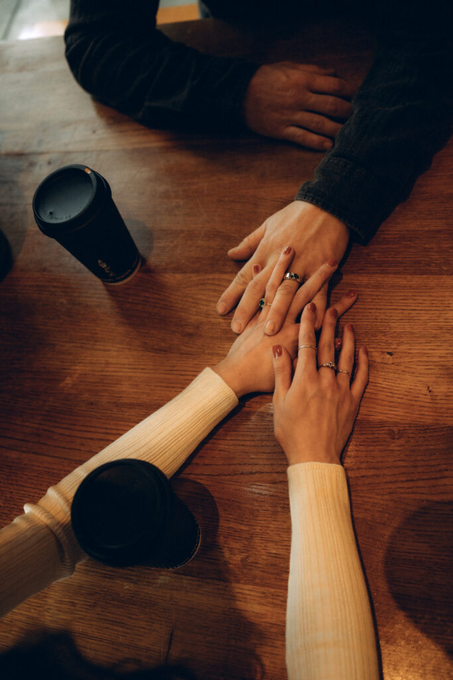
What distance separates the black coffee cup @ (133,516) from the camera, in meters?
0.398

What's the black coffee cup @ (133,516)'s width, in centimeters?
9.3

